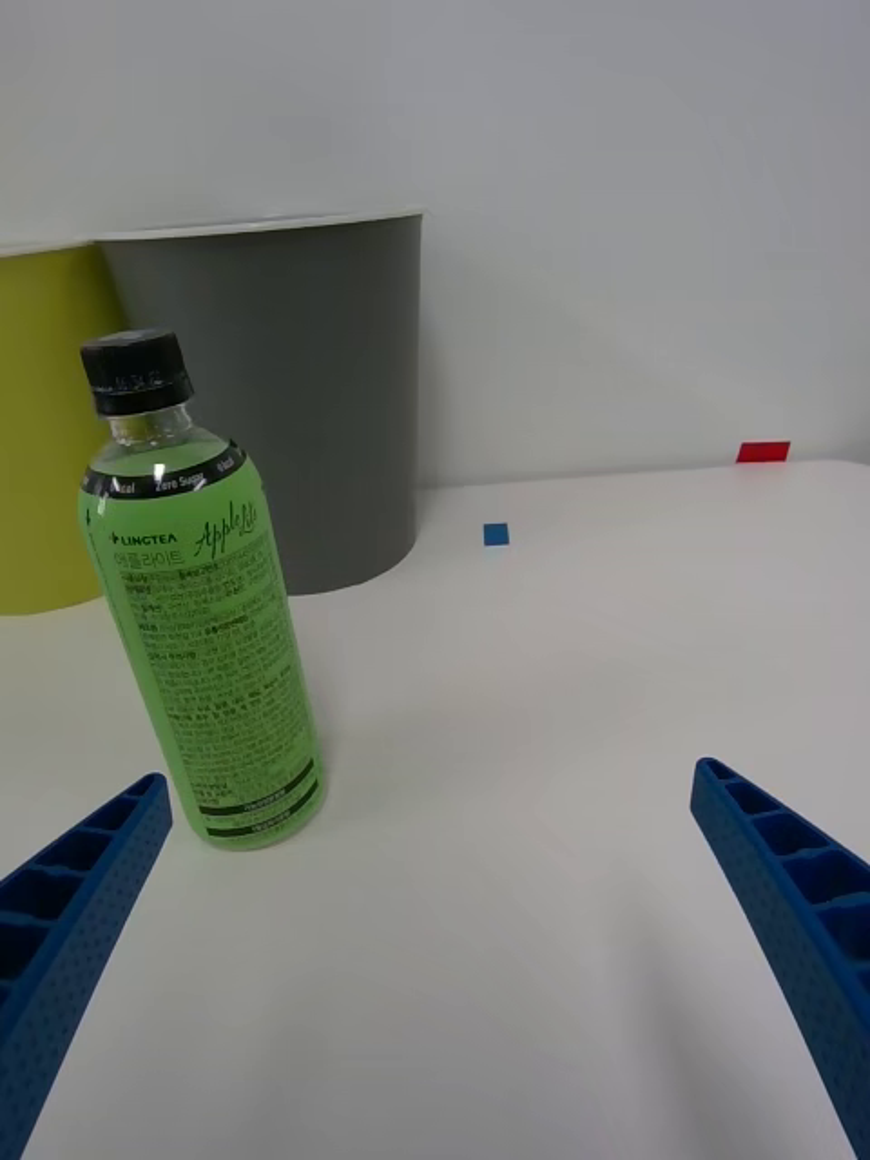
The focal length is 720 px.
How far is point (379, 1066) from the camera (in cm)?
22.0
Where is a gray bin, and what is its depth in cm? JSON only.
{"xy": [289, 397], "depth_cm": 41.4}
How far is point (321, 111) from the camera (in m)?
0.502
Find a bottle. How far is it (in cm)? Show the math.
Pixel: (205, 617)
Opposite edges: (110, 609), (279, 567)
Size in the image = sqrt((279 - 110)^2 + (609 - 567)^2) = 174 px
Physical size: about 6.0 cm
Distance = focal length * physical size / size in the image = 720 * 6.0 / 174 = 24.8 cm
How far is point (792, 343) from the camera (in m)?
0.586
